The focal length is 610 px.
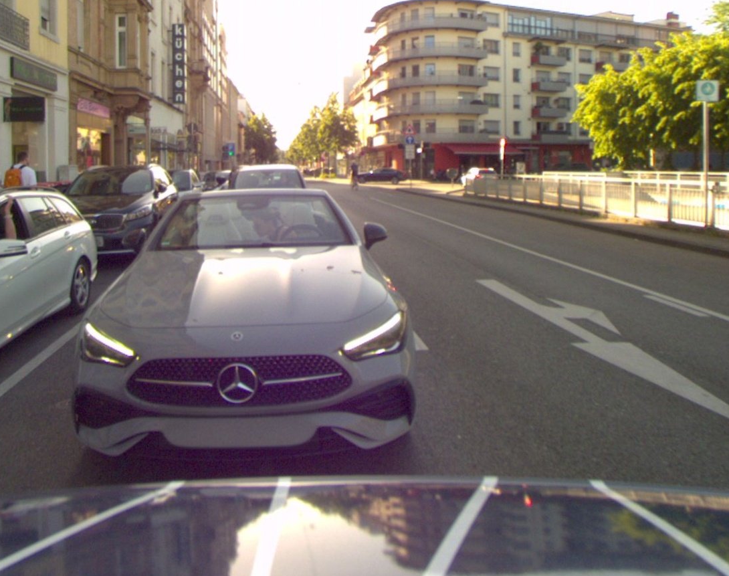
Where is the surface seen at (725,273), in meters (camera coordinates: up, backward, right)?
(0.32, -10.34, 5.46)

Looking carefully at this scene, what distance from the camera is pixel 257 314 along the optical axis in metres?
3.32

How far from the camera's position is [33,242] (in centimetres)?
553

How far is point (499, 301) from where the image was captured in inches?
305

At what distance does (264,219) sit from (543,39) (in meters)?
69.4

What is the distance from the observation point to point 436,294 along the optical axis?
321 inches

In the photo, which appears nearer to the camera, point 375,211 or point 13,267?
point 13,267

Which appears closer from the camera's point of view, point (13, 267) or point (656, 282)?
point (13, 267)

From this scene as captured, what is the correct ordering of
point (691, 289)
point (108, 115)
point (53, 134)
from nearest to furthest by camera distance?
point (691, 289)
point (53, 134)
point (108, 115)

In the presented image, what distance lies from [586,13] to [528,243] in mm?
64088

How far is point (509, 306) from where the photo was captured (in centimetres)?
752

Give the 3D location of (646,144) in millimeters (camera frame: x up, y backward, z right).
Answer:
(7458, -32243, 14056)

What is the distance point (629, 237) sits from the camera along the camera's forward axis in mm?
14346

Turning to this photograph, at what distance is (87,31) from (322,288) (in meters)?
19.8

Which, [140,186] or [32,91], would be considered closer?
[140,186]

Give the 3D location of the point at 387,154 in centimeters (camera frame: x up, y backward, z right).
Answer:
(1542, -6970, 232)

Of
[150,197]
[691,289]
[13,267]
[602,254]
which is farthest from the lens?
[602,254]

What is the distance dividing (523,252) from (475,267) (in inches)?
86.6

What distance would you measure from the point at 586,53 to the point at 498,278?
230ft

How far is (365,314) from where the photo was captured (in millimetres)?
3545

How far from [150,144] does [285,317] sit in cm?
2823

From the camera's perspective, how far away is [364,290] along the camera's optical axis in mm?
3911

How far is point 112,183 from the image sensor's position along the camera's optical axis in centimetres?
1040
